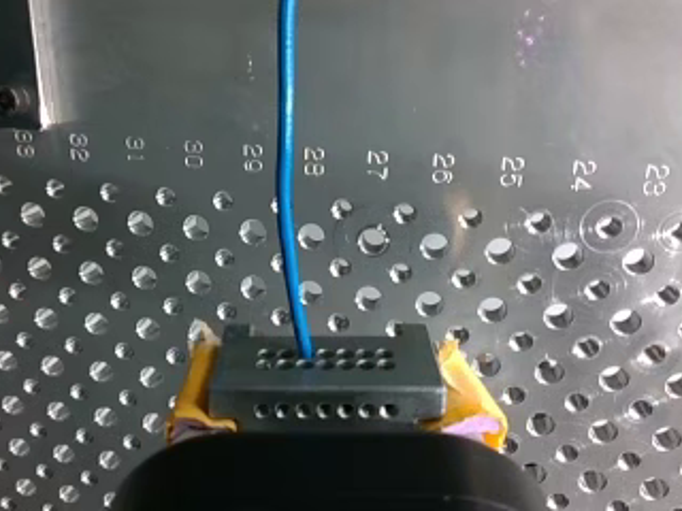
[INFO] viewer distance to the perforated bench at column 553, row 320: 8 inches
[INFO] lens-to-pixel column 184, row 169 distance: 8 inches
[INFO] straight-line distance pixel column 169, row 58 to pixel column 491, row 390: 6 inches
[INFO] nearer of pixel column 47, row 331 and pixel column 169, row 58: pixel column 169, row 58
